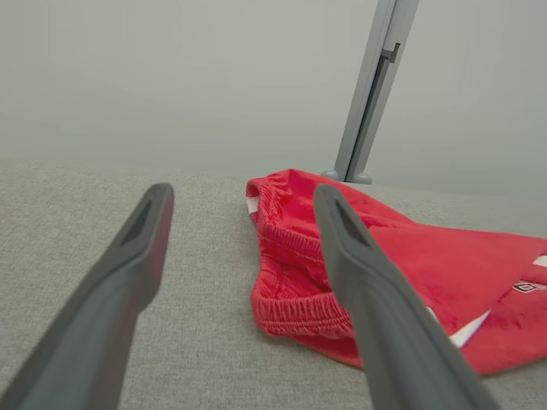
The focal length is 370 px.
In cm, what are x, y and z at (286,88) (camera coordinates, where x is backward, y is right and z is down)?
(-66.8, 2.4, -21.2)

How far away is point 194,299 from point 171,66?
499 mm

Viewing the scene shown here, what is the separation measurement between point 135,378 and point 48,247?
0.134 metres

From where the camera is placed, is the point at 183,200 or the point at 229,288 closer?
the point at 229,288

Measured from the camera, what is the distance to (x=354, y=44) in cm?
63.6

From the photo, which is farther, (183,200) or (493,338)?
(183,200)

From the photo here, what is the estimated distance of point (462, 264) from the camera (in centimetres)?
27.5

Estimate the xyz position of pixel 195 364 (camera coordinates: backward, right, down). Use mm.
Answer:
(-219, -45, 90)

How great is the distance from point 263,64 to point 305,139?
0.166 metres

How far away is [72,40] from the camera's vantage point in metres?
0.593

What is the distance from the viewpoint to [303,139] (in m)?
0.724

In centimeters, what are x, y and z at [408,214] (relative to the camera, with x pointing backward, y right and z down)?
(-40.3, 14.1, 0.9)

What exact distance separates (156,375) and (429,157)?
2.311 ft

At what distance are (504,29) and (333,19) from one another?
11.96 inches

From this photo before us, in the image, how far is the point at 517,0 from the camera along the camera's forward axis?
615 millimetres

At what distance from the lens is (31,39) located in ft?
1.922

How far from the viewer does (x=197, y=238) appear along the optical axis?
312 millimetres

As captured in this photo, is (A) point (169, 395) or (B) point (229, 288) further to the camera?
(B) point (229, 288)

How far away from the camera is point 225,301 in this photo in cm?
25.9

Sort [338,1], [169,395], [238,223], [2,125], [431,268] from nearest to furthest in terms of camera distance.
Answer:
[169,395] → [431,268] → [238,223] → [338,1] → [2,125]

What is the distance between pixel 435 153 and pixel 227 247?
23.78 inches

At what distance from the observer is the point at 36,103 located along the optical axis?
0.645 meters

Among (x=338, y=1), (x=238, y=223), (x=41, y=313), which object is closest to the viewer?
(x=41, y=313)
